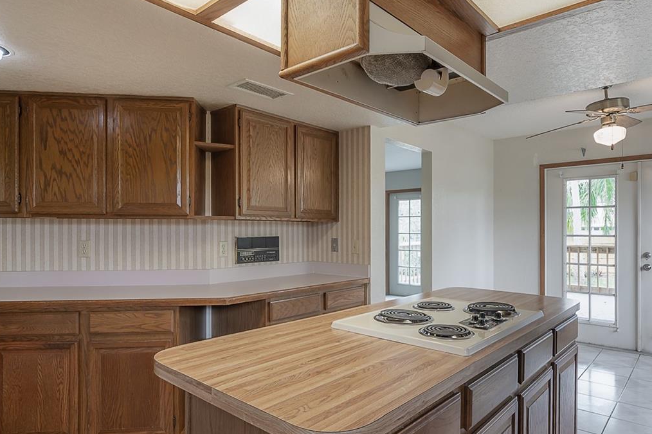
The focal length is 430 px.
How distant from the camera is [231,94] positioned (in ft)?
9.77

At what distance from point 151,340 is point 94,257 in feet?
3.15

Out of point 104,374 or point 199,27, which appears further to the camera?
point 104,374

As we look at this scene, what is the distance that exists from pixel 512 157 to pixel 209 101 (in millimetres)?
3677

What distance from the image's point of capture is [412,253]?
7.13 meters

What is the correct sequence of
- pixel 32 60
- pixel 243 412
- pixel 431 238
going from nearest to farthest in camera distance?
pixel 243 412
pixel 32 60
pixel 431 238

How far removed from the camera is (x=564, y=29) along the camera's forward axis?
1.80 metres

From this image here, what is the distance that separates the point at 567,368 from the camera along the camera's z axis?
208 centimetres

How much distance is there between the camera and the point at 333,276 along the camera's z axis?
386 cm

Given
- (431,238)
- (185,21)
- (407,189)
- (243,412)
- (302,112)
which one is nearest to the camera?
(243,412)

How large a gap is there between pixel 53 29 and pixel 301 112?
1.69 metres

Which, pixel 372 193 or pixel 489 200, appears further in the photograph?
pixel 489 200

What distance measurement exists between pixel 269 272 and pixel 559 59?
2721 mm

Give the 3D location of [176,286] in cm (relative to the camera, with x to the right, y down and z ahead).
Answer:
(-107, 51, 321)

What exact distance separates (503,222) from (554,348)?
11.6ft

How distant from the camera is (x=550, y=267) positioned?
4.77m

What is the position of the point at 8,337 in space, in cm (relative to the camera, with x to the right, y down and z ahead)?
(-178, 69, 256)

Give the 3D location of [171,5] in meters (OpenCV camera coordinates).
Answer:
(-0.57, -0.79, 1.71)

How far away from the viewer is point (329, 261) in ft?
13.2

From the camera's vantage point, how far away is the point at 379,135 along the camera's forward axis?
12.5 ft

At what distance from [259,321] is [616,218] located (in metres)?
3.88

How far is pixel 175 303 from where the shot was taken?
2638 mm

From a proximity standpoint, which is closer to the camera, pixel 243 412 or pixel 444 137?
pixel 243 412
